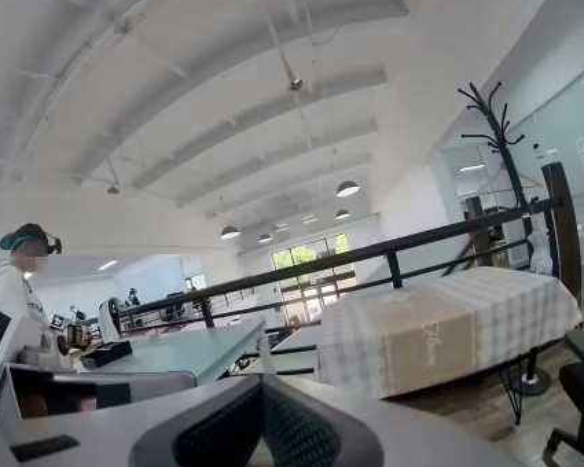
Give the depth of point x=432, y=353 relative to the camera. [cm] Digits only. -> 55.5
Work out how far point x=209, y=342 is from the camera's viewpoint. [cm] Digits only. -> 87.6
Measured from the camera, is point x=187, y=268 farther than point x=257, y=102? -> Yes.
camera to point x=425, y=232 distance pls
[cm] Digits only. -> 119.8
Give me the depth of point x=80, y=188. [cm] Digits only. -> 286.3
